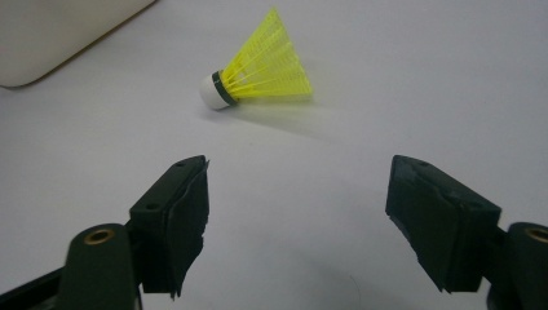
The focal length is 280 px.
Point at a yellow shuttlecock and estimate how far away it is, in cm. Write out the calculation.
Position in the image: (263, 72)
Edges: (200, 93), (292, 50)
Size in pixels = sqrt((292 - 200)^2 + (93 - 50)^2) = 102 px
Physical size ≈ 7.5 cm
Distance = focal length * physical size / size in pixels = 280 * 7.5 / 102 = 20.6 cm
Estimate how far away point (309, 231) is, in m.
0.148
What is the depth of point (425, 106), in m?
0.190
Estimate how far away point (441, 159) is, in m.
0.162
